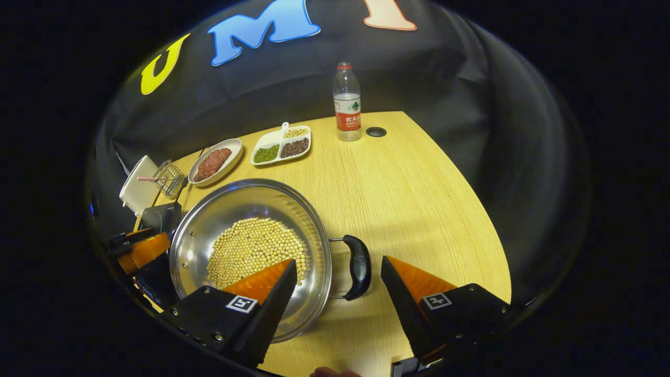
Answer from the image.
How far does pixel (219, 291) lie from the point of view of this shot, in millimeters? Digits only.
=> 64
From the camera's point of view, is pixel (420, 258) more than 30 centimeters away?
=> no
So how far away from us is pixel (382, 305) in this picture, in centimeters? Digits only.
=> 16.0
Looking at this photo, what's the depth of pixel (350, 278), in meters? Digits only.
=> 0.191
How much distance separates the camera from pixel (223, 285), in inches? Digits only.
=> 7.3
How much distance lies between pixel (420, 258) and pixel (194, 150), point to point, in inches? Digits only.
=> 33.2
